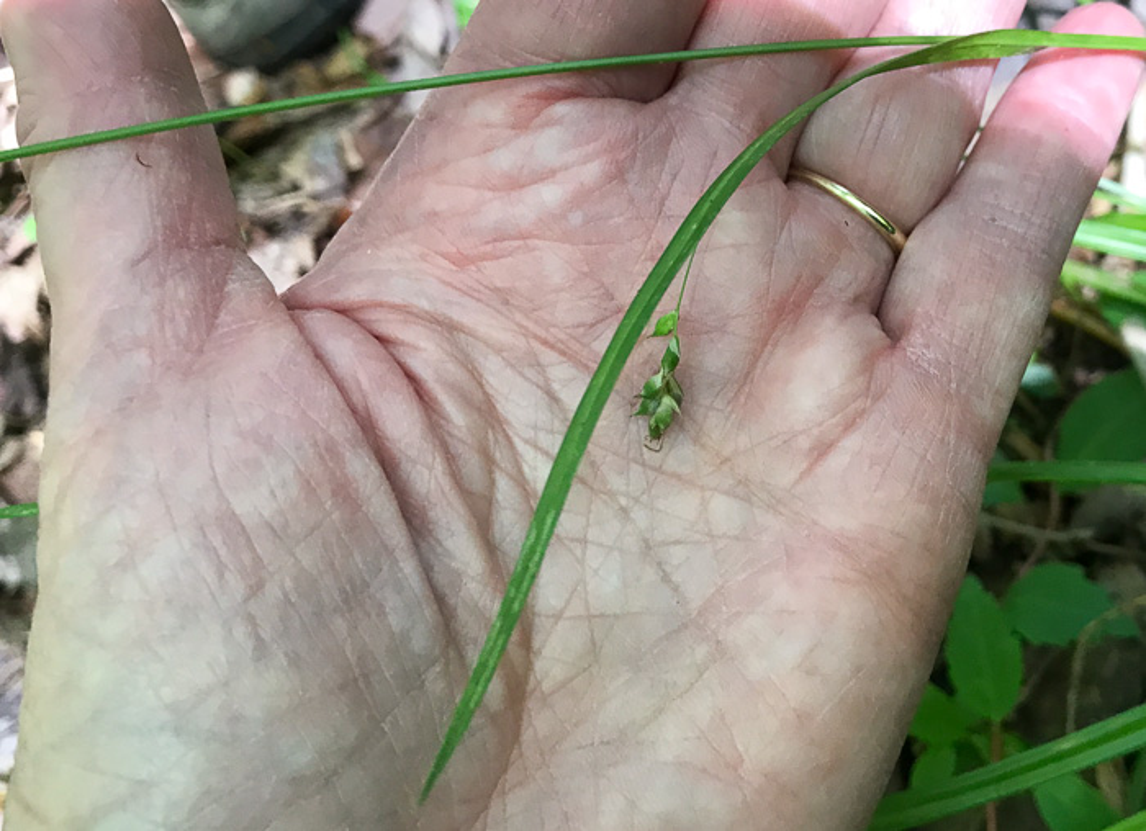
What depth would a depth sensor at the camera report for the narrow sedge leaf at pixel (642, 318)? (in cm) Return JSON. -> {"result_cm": 15.6}
